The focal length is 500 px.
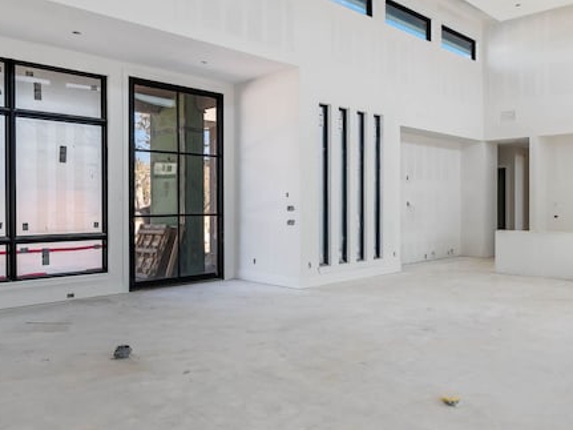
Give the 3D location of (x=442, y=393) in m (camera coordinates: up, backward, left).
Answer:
(-1.26, -3.50, -1.10)

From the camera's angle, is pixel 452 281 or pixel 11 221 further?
pixel 452 281

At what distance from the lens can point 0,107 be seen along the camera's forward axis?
22.1 ft

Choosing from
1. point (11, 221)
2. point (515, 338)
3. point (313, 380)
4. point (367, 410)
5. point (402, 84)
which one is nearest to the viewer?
point (367, 410)

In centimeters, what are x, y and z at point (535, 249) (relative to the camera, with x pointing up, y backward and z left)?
(-63, -894, -457)

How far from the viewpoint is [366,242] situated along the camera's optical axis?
364 inches

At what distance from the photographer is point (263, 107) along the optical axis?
860cm

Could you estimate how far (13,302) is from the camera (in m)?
6.83

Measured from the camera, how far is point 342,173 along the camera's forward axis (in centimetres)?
890

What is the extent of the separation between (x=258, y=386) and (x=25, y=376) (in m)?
1.87

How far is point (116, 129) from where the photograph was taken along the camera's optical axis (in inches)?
302

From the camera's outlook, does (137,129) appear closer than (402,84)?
Yes

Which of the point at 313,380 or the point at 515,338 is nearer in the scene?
the point at 313,380

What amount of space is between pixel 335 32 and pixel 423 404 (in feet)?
22.4

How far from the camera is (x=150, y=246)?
8218 mm

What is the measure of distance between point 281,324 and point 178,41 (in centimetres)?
388

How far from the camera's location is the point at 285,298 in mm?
7147

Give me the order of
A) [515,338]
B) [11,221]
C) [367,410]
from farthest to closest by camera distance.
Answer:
[11,221] → [515,338] → [367,410]

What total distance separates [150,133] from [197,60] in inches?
55.0

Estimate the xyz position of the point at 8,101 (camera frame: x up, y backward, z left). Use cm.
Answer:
(148, -680, 361)

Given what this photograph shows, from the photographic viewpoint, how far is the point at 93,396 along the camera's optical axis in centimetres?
361

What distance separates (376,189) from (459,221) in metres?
4.43

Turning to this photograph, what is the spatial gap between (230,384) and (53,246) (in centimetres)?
451
